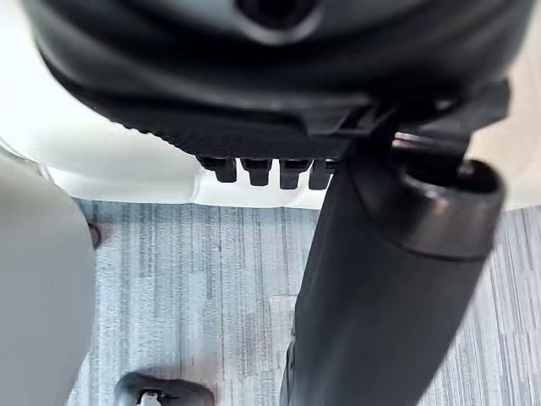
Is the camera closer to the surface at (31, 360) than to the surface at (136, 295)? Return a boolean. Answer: true
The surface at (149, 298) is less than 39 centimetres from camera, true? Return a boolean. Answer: false
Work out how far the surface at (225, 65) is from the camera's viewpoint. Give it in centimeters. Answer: 3.9 centimetres
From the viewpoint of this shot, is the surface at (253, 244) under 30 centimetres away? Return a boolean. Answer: false
